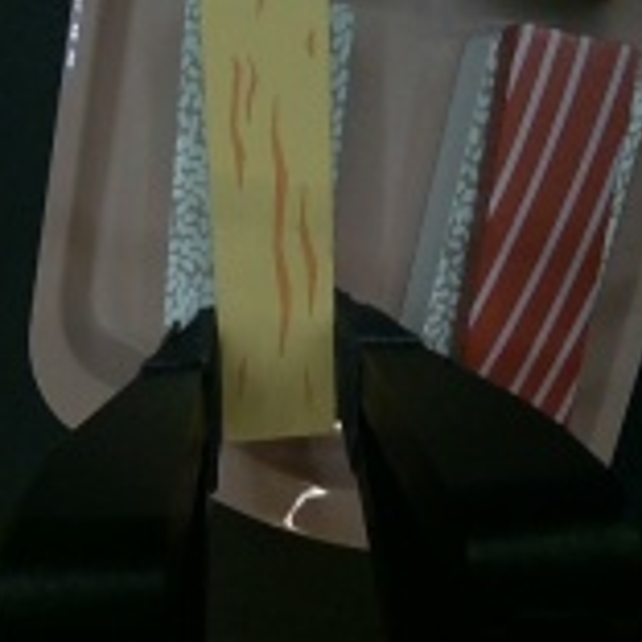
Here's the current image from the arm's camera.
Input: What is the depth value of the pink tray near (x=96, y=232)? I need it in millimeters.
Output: About 128 millimeters.
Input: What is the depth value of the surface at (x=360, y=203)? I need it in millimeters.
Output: About 131 millimeters.
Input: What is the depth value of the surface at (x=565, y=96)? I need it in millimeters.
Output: About 104 millimeters.
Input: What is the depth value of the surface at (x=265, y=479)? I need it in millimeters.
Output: About 131 millimeters.
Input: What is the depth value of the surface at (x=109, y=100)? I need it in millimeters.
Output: About 122 millimeters.
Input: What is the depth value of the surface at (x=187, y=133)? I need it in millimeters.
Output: About 118 millimeters.
